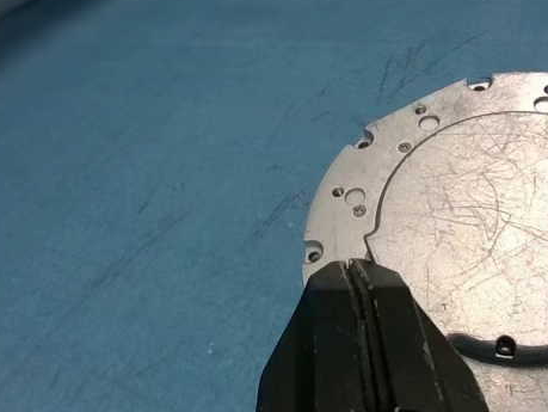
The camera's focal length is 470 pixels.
> Which is the more distant of the spot at pixel <149, 368> and the spot at pixel <279, 191>?
The spot at pixel <279, 191>
> What's the straight distance from the spot at pixel <467, 152> over to the lid at <525, 253> in millimeters? Say it as you would aloud.
Thirty-five millimetres
> distance from camera to the spot at pixel <90, 340> in millimeters? Say it as you would aloud.
One hundred fifty-nine millimetres
> Would you say the spot at pixel <542, 363> or the spot at pixel <467, 152> is farther from the camera?
The spot at pixel <467, 152>
> Compared with the lid at <525, 253>, is the spot at pixel <343, 54> closer to the camera?
No
> camera to the spot at pixel <205, 34> distance pls
(in millimeters) Say it as you would aloud.
Three hundred eighteen millimetres
> Tell me how far it is between the spot at pixel <542, 363> and the spot at pixel <205, 34>. (in millimeters) Say it as you would aloud.
Two hundred eighty-eight millimetres
